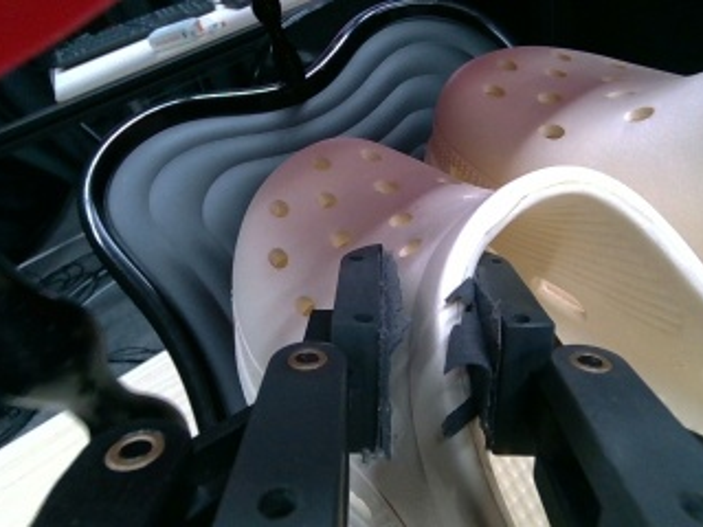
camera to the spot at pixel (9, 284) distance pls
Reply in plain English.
Depth: 70 mm.

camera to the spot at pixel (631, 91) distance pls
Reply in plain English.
Depth: 146 mm.

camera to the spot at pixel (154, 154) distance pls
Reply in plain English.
Depth: 278 mm.

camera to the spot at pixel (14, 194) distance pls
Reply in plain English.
Depth: 1781 mm.

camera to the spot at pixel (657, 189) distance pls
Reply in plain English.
Depth: 103 mm.

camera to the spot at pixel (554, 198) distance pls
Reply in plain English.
Depth: 98 mm.

